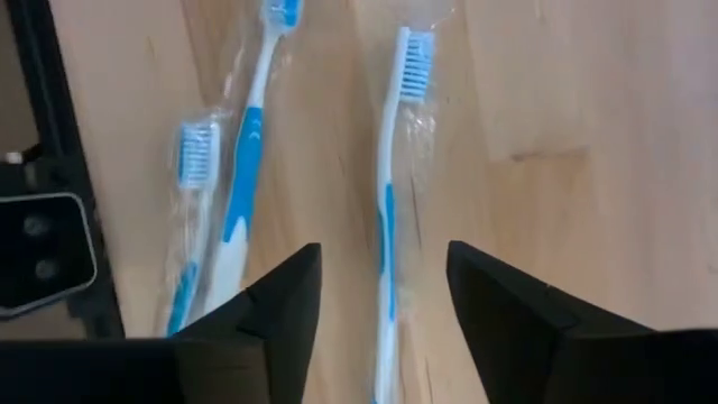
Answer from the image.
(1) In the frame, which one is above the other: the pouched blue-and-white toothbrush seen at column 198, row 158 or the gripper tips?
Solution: The pouched blue-and-white toothbrush seen at column 198, row 158
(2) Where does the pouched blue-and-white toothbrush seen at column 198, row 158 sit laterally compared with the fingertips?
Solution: Left 3.2 inches
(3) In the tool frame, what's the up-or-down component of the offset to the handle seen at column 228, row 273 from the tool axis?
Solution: Down 1.5 inches
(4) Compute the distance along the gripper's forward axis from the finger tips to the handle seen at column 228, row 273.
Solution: Roughly 2.1 inches
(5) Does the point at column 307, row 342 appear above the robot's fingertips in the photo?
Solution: No
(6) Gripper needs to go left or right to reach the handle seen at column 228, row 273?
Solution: Left
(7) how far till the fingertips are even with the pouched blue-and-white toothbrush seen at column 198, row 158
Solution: Roughly 2.5 inches
